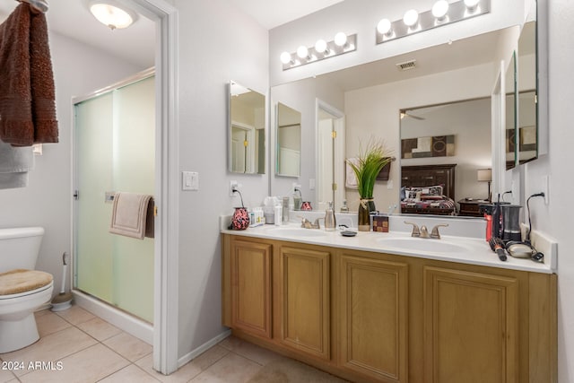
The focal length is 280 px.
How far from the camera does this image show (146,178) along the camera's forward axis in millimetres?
2041

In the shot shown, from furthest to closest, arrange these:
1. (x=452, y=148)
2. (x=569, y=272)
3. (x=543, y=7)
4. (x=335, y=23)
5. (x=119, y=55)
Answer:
(x=119, y=55) → (x=335, y=23) → (x=452, y=148) → (x=543, y=7) → (x=569, y=272)

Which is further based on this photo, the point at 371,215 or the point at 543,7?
the point at 371,215

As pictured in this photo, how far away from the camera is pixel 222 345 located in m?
1.95

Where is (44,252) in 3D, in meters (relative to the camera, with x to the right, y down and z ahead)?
(-2.16, 0.54, 2.54)

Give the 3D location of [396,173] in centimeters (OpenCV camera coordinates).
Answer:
(73, -12, 190)

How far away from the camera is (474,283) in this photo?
1.15 m

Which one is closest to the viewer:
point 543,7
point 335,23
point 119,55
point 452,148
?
point 543,7

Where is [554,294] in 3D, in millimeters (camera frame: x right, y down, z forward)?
(959, 369, 1019)

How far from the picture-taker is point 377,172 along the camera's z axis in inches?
77.2

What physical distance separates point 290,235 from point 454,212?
1.04 m

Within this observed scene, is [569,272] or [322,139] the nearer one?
[569,272]

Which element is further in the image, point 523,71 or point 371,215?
point 371,215

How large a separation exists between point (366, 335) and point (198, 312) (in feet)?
3.48

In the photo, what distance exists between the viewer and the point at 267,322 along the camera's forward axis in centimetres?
177

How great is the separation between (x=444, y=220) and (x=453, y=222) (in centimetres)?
5

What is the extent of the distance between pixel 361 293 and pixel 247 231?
2.75 ft

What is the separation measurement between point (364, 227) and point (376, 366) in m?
0.81

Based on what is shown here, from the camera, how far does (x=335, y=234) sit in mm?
1854

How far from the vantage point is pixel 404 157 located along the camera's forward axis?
187cm

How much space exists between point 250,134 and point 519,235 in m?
1.78

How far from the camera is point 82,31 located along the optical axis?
253 centimetres

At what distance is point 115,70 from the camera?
117 inches
